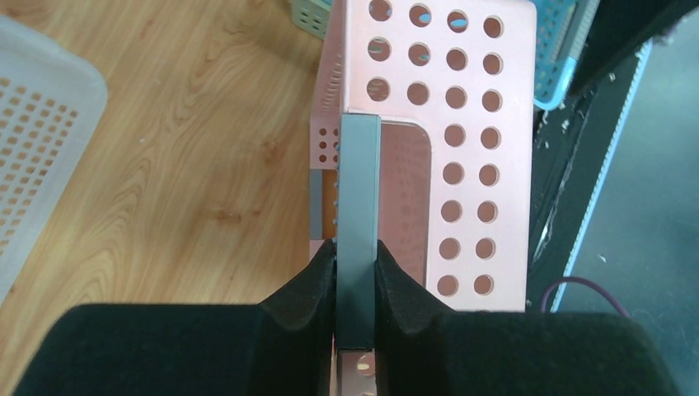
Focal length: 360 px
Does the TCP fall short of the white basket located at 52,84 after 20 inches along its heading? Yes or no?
No
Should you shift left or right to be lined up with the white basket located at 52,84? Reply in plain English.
The side of the gripper that the white basket located at 52,84 is on is the left.
